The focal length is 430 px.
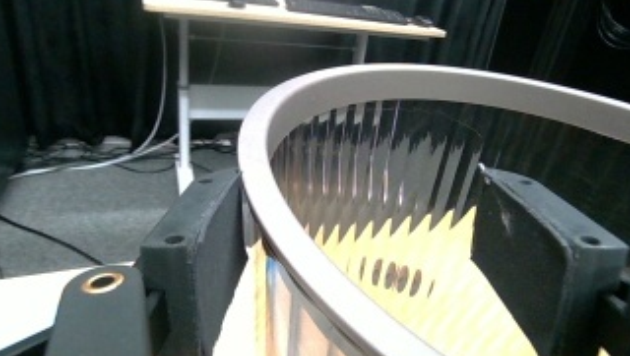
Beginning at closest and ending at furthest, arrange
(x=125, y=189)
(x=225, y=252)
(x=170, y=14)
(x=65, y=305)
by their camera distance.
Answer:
1. (x=65, y=305)
2. (x=225, y=252)
3. (x=170, y=14)
4. (x=125, y=189)

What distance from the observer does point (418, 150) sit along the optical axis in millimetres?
224

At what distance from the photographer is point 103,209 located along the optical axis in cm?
153.7

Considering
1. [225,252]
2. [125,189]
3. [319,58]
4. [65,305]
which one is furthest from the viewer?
[319,58]

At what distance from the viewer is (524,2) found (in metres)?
1.26

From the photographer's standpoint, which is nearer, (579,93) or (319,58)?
(579,93)

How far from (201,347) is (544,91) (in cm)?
20.9

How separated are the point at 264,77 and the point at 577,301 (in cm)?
191.3

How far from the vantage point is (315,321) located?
73mm

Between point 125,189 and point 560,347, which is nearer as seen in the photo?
point 560,347

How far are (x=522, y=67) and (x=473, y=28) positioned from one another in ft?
3.29

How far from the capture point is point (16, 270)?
1228 mm

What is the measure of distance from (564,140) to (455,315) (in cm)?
10.5

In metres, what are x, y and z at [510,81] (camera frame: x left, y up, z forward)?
(-0.100, 0.049, 0.217)

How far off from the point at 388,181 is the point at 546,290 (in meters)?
0.15

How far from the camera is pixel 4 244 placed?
1.31 m

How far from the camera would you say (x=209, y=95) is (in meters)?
1.74

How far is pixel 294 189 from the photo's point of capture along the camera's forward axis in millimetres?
190

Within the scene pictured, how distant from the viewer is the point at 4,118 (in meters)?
1.50

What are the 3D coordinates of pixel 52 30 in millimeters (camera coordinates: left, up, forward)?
(1019, 572, 1651)

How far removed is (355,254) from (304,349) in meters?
0.14

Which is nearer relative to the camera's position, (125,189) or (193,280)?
(193,280)

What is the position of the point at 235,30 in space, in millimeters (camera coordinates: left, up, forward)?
(328, 606, 1755)
